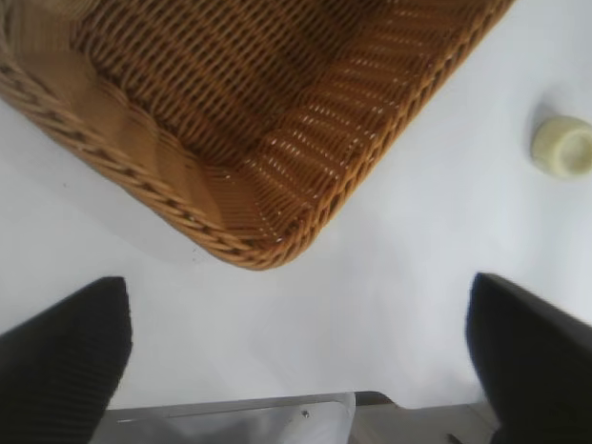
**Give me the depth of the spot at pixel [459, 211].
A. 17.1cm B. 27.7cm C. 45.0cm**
C. 45.0cm

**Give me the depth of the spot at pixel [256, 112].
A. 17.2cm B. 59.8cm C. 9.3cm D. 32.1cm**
D. 32.1cm

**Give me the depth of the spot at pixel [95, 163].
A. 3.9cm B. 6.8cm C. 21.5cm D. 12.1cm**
C. 21.5cm

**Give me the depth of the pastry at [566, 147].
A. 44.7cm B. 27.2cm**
A. 44.7cm

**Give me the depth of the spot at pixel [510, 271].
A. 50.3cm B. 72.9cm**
A. 50.3cm

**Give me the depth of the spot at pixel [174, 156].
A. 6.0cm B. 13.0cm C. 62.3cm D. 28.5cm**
D. 28.5cm

